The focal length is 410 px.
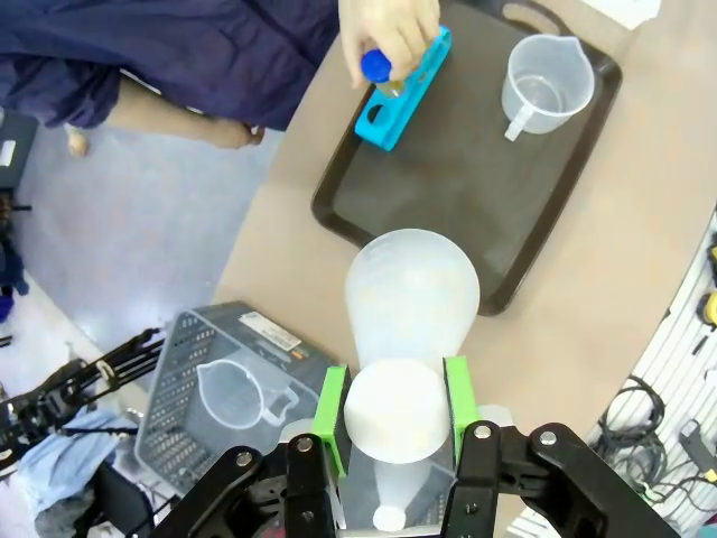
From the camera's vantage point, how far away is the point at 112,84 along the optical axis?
42.6cm

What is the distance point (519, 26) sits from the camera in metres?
0.451

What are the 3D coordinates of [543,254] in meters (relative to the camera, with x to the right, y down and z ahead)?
(0.237, -0.027, 0.493)

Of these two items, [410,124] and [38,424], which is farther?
[38,424]

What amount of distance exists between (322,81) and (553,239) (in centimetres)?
38.1

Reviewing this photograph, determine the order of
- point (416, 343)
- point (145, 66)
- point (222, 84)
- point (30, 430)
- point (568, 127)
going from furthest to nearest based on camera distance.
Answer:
point (30, 430)
point (222, 84)
point (568, 127)
point (145, 66)
point (416, 343)

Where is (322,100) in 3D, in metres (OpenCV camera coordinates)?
(-0.055, -0.244, 0.530)

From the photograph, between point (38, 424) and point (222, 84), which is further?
point (38, 424)

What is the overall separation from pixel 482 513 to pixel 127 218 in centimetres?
203.1

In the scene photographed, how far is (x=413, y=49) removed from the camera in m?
0.324

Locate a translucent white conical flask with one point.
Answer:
(408, 297)

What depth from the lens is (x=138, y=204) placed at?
1691 millimetres

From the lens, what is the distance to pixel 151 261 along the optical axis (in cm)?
171.2

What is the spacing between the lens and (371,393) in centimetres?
12.9

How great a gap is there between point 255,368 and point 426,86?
42.0 centimetres

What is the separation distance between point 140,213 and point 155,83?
4.711 feet

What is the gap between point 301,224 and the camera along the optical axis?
0.561 metres

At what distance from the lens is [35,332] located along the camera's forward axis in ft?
6.684
